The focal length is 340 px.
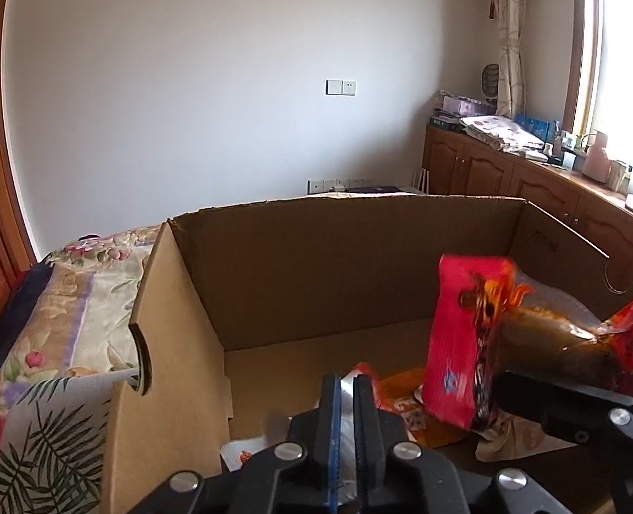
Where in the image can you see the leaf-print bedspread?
[42,460]

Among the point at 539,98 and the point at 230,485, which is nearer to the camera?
the point at 230,485

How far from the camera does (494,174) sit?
148.4 cm

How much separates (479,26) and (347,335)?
7.682 ft

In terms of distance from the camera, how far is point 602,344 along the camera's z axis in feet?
0.27

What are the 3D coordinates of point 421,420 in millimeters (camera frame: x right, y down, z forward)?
(66, 104, 189)

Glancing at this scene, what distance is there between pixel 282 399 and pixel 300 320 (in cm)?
6.7

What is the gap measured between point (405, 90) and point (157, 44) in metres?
1.41

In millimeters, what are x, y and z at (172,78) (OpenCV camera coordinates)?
(-738, -914, 1431)

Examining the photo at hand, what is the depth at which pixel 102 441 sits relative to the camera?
183mm

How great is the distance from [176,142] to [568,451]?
73.56 inches

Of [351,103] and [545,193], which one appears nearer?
[545,193]

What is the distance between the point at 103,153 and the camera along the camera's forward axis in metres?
1.48

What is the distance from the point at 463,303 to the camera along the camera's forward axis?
5.04 inches

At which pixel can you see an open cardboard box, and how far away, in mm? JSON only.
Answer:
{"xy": [295, 273], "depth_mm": 246}

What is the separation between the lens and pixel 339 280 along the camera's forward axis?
0.26 metres

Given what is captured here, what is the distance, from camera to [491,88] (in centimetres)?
176.7

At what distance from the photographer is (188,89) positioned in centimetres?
148.9

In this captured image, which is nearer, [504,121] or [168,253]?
[168,253]
